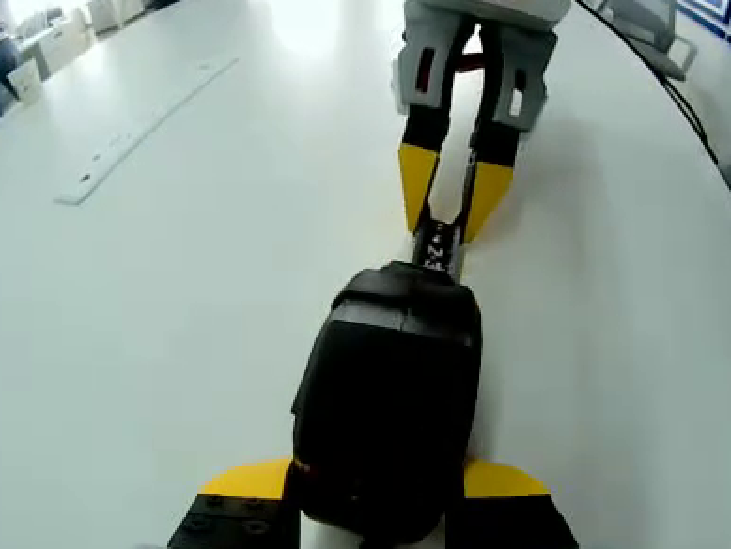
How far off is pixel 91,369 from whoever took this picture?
0.188 meters

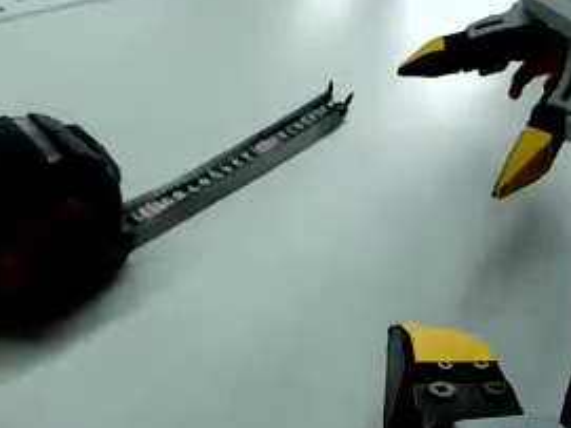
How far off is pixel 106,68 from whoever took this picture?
0.340 meters

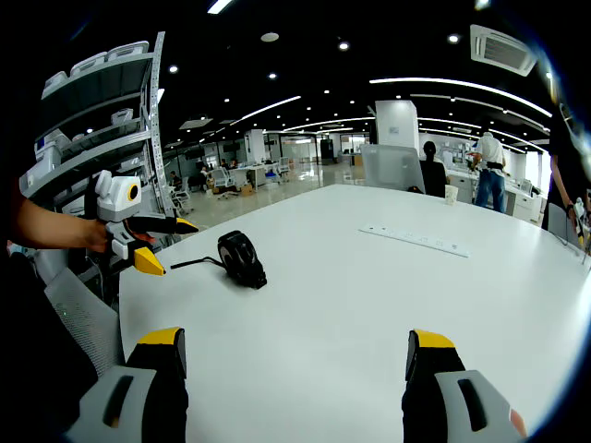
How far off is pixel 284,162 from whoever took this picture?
5.016 meters

